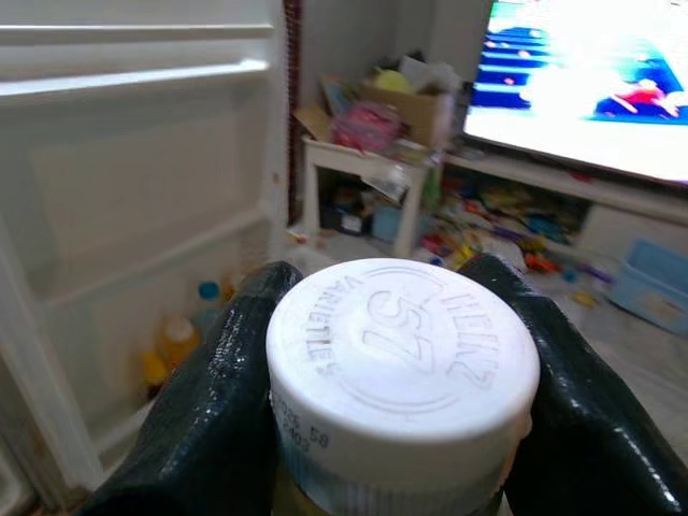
[INFO] the white embossed cap at (402, 344) range from camera: 6.2 centimeters
[INFO] nearest to cam (the point at (570, 340)|the point at (88, 154)): the point at (570, 340)
[INFO] estimated depth of the point at (219, 297): 66.6 centimeters
[INFO] distant one of the point at (53, 223), the point at (400, 262): the point at (53, 223)
